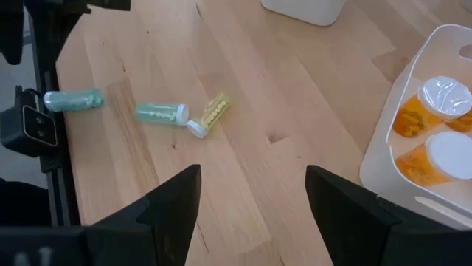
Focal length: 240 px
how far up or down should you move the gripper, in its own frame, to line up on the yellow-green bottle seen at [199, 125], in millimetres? down by 35 millimetres
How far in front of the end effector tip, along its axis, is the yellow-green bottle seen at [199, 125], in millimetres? 171 millimetres
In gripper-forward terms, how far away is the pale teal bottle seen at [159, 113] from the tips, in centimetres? 19 centimetres
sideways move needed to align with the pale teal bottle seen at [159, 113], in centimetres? left by 10 centimetres
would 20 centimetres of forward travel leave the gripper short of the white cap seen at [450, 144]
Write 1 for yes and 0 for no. 0
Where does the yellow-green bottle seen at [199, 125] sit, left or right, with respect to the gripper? left
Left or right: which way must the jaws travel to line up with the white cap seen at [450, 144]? right
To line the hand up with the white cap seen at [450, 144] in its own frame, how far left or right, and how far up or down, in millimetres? right by 186 millimetres, down by 30 millimetres
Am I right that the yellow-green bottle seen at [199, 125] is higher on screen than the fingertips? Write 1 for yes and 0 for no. 1
